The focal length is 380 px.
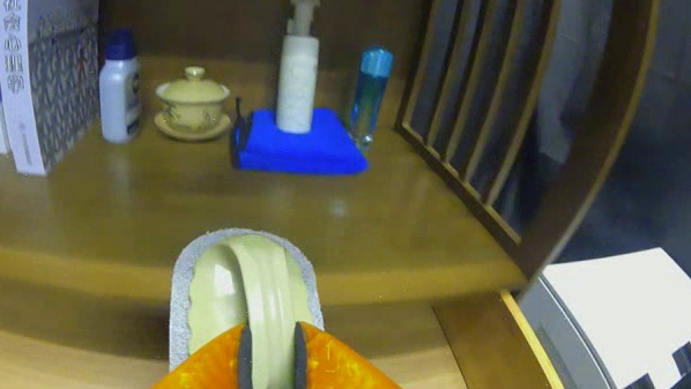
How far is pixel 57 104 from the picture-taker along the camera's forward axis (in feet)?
0.898

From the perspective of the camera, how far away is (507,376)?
0.874 ft

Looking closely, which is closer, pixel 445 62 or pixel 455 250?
pixel 455 250

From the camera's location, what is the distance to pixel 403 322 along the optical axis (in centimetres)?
37.5

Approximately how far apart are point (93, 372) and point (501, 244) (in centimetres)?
38.1

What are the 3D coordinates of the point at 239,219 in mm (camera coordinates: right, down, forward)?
(-83, 23, 291)

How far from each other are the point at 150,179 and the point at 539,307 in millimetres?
554

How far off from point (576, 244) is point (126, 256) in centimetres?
92.3

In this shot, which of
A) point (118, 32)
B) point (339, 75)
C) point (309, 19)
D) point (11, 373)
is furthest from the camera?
point (339, 75)

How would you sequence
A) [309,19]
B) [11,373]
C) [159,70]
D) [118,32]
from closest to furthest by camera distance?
1. [11,373]
2. [118,32]
3. [309,19]
4. [159,70]

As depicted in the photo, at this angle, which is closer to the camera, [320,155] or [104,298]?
[104,298]

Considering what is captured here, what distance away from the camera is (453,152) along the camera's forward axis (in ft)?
1.404

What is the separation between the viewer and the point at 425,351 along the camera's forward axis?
0.346 meters

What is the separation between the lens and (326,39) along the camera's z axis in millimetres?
462

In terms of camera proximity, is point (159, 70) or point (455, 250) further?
point (159, 70)

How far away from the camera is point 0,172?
9.81 inches

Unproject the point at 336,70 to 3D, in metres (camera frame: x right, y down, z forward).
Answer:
(-0.009, -0.192, 0.491)

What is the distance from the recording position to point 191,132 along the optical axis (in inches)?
14.70

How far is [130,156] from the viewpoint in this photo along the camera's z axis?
0.334m

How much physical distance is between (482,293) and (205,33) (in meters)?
0.451

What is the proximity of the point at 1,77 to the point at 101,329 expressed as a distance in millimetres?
276

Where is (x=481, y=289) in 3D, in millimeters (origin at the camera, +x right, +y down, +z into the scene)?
(109, 85, 277)

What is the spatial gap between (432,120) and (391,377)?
337mm
